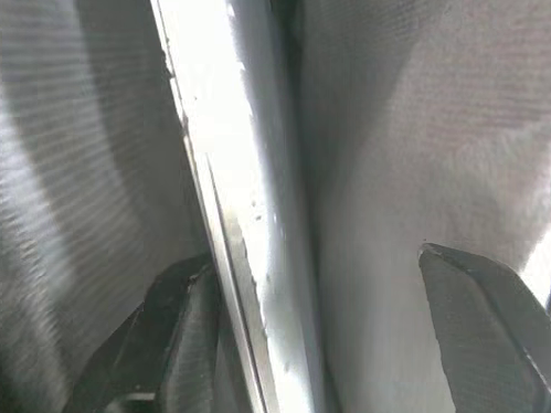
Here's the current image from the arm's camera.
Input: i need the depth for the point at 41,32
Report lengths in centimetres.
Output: roughly 7.5 centimetres
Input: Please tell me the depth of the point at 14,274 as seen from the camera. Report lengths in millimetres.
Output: roughly 74 millimetres
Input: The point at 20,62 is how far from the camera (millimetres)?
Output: roughly 73 millimetres
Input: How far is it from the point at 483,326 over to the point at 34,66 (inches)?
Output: roughly 3.5 inches
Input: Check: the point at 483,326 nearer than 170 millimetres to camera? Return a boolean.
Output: true
